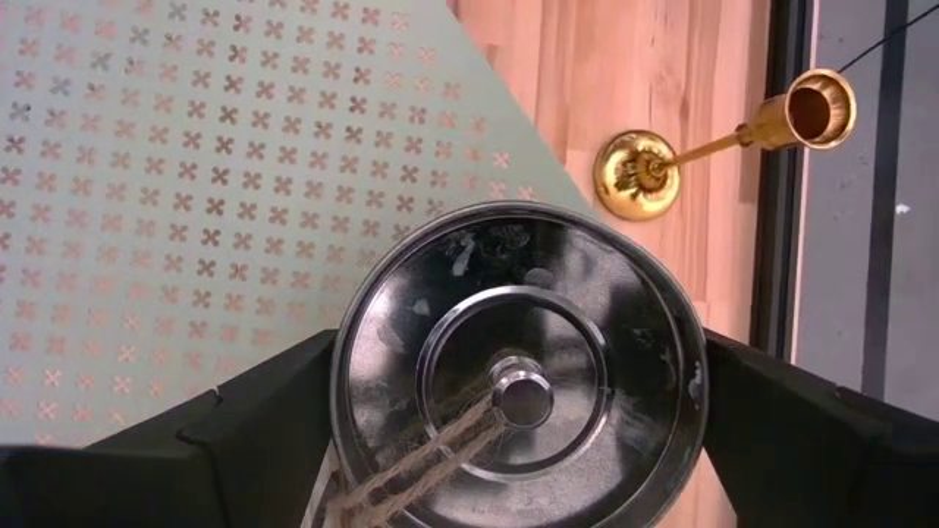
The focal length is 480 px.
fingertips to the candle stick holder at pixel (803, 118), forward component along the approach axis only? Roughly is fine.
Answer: about 124 mm
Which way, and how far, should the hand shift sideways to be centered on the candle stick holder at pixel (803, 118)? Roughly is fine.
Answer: 138 mm to the right
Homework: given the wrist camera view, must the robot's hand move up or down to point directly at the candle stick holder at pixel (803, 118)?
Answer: up
